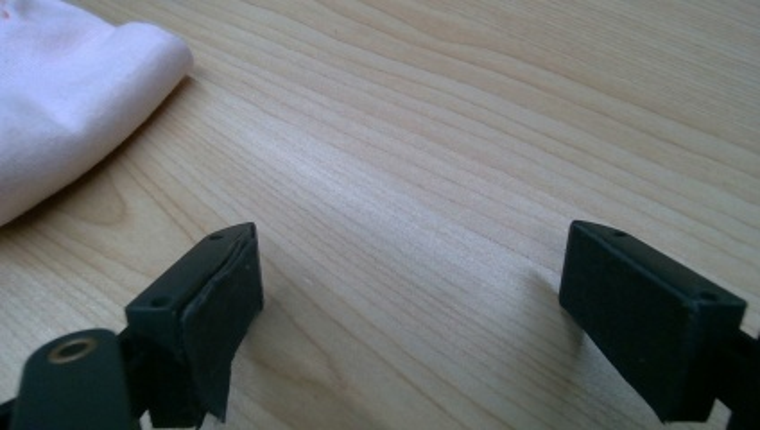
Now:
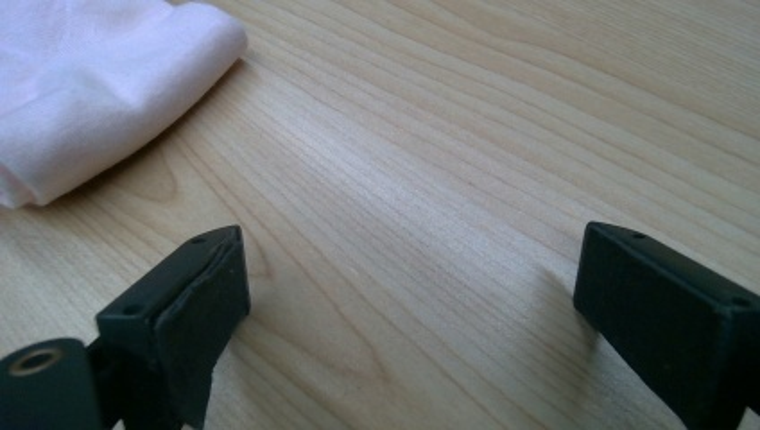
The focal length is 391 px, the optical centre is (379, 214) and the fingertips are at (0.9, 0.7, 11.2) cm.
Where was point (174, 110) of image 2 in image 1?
[119, 131]
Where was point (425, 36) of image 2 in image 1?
[372, 44]
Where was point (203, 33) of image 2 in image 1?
[145, 52]
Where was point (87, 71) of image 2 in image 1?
[22, 97]
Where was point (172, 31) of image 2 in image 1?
[114, 52]
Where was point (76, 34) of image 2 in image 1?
[11, 60]
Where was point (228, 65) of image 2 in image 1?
[174, 83]
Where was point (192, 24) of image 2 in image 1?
[133, 43]
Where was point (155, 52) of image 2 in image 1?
[95, 75]
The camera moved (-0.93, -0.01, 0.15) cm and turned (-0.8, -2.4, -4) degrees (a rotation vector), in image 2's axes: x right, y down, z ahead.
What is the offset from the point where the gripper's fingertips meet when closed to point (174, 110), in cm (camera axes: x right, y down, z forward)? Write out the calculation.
In image 1: (119, 131)
Lens distortion: small
Corrected for the turn = (119, 131) rotated by (0.8, 2.4, 4) degrees = (148, 111)
Parallax in x = 148 - 174 = -26 px
Pixels from centre = 148 - 379 = -231 px
Depth = (focal length × move right - pixels from centre × move ahead) / parallax = (391 × (-0.93) - (-231) × 0.15) / (-26) = (-363.63 - (-34.65)) / (-26) = -328.98 / (-26) = 12.7 cm
Right of the camera = (x - centre x) × depth / focal length = (174 - 379) × 12.7 / 391 = -6.7 cm
Down from the camera = (y - centre y) × depth / focal length = (110 - 214) × 12.7 / 391 = -3.4 cm
From the fingertips = (right, down, depth) - fingertips = (-6.7, -3.4, 12.7) - (0.9, 0.7, 11.2) = (-7.6, -4.1, 1.5) cm
If I closed now, would that point be between the fingertips? no
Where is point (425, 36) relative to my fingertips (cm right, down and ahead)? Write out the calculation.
In image 1: (372, 44)
Lens distortion: small
Corrected for the turn = (372, 44) rotated by (0.8, 2.4, 4) degrees = (401, 38)
Parallax in x = 401 - 425 = -24 px
Pixels from centre = 401 - 379 = 22 px
Depth = (focal length × move right - pixels from centre × move ahead) / parallax = (391 × (-0.93) - 22 × 0.15) / (-24) = (-363.63 - 3.3) / (-24) = -366.93 / (-24) = 15.3 cm
Right of the camera = (x - centre x) × depth / focal length = (425 - 379) × 15.3 / 391 = 1.8 cm
Down from the camera = (y - centre y) × depth / focal length = (36 - 214) × 15.3 / 391 = -7.0 cm
From the fingertips = (right, down, depth) - fingertips = (1.8, -7.0, 15.3) - (0.9, 0.7, 11.2) = (0.9, -7.7, 4.1) cm
If I closed now, would that point be between the fingertips? no
